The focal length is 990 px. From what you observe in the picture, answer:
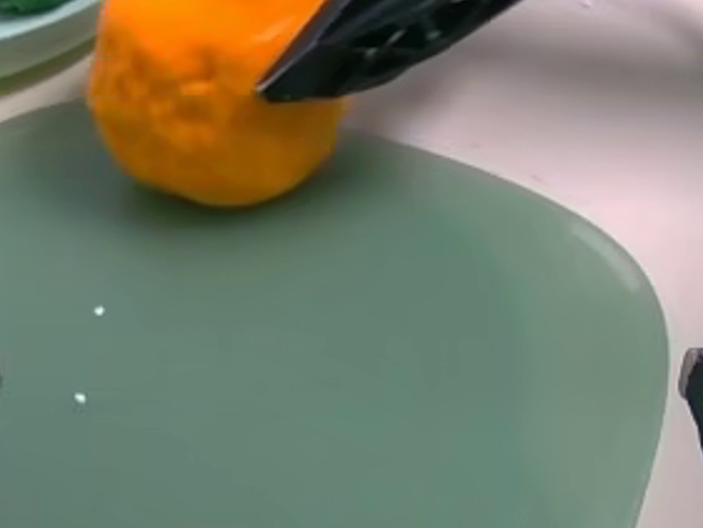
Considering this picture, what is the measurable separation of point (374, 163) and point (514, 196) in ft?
0.131

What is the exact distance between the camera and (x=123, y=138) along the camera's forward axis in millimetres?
245

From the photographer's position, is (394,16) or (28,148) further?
(28,148)

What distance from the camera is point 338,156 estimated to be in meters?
0.288

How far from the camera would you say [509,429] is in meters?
0.213

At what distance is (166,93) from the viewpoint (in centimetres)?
23.2

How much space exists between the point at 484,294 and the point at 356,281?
0.031 meters

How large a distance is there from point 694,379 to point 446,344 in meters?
0.127

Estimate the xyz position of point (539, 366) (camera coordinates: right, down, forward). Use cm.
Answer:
(4.2, 2.3, 22.7)

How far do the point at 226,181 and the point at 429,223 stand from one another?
5.5cm

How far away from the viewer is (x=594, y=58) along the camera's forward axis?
13.49 inches

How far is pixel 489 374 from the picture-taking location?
22.5 cm

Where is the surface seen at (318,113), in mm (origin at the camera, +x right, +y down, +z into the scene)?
(-9, -37, 250)

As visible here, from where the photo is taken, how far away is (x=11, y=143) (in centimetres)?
28.7

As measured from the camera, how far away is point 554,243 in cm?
26.2

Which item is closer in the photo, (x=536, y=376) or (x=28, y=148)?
(x=536, y=376)

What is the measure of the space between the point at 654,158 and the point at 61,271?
171mm

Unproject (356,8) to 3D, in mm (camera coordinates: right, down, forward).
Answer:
(1, -57, 227)

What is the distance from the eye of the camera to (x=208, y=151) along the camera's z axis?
239 mm

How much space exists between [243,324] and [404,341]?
0.037 metres
